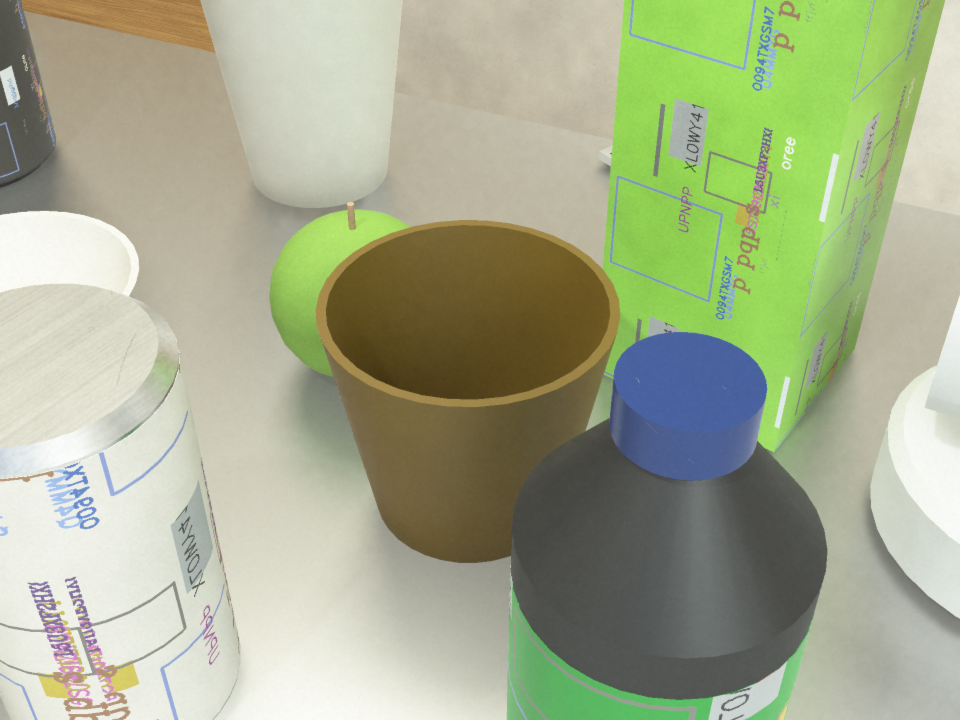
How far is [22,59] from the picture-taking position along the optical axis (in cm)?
53.9

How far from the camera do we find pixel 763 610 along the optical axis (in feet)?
0.801

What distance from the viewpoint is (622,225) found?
16.23 inches

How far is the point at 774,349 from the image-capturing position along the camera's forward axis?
40.1 centimetres

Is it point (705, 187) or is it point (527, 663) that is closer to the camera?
point (527, 663)

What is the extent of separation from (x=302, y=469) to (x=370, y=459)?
0.193 ft

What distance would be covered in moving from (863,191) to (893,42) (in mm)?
53

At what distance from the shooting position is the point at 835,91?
1.111 ft

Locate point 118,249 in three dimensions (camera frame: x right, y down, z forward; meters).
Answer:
(-0.145, -0.044, 0.487)

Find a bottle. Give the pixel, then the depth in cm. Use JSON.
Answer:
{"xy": [664, 552], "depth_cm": 24.0}

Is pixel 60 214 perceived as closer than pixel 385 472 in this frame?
No

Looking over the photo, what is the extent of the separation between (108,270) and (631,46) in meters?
0.237

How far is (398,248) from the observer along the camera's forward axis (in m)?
0.390

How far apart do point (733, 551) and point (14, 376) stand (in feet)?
0.529

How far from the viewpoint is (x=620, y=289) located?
429mm

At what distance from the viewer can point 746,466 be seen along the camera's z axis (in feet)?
0.803

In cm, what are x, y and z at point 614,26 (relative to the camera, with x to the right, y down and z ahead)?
(10.5, -26.0, 94.5)

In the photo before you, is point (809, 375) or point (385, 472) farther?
point (809, 375)
